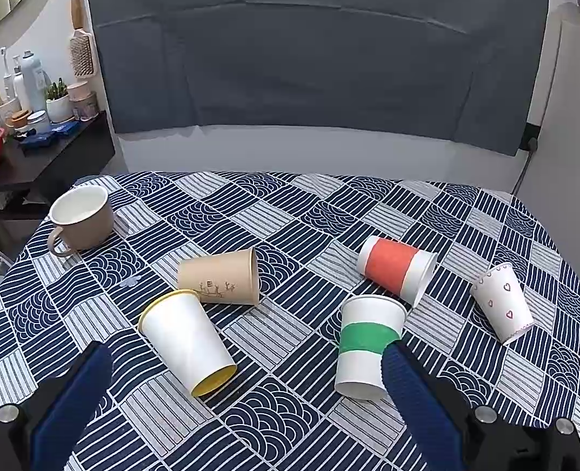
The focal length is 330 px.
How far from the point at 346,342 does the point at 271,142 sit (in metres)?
0.628

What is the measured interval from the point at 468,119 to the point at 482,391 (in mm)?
717

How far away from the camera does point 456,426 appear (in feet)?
0.217

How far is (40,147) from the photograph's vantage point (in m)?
0.584

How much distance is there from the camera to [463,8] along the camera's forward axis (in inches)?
22.74

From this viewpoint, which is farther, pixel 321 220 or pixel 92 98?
pixel 92 98

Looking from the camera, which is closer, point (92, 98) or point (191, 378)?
point (191, 378)

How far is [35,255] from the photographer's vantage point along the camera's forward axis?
0.415 m

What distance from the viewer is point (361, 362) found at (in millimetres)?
286

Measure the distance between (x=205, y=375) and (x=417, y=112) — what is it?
776 millimetres

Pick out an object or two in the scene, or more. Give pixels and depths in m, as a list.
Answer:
- orange-banded cup (397,268): 0.384 m
- beige mug (80,221): 0.392 m
- brown cup (221,277): 0.352 m
- dark shelf (14,169): 0.515 m
- green-banded cup (367,344): 0.294 m
- blue patterned tablecloth (279,438): 0.271 m

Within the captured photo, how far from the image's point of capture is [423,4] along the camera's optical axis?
1.915 feet

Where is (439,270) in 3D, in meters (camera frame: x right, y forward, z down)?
(0.224, 0.460, 0.049)

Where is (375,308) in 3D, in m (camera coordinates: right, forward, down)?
(0.086, 0.317, 0.070)

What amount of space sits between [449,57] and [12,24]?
1120 millimetres

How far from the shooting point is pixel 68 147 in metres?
0.589

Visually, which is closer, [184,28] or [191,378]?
[191,378]

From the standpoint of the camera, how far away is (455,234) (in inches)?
20.82
